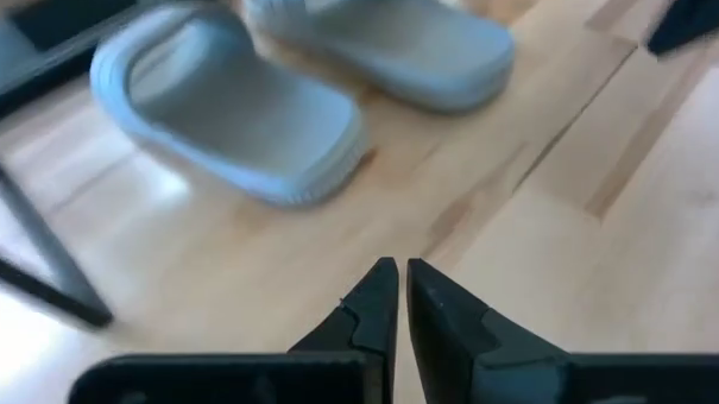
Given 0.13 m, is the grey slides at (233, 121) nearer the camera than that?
no
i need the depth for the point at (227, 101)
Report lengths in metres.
around 0.272 m
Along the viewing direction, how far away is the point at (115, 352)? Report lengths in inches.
around 7.9 in
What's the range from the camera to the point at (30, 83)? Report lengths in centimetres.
around 32.0 cm
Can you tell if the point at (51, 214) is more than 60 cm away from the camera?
no
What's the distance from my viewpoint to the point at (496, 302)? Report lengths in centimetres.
around 19.1 cm
